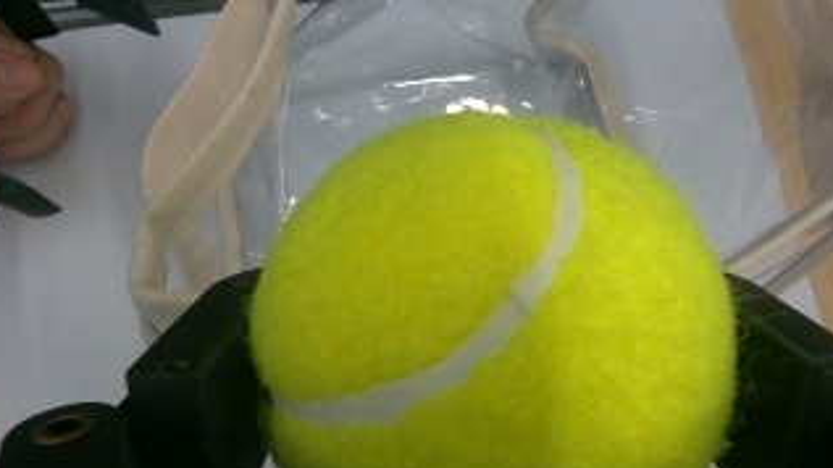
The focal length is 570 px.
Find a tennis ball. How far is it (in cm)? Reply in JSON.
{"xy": [492, 316], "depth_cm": 6.3}
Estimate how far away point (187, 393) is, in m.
0.068
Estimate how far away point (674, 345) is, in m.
0.066
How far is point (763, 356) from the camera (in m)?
0.080
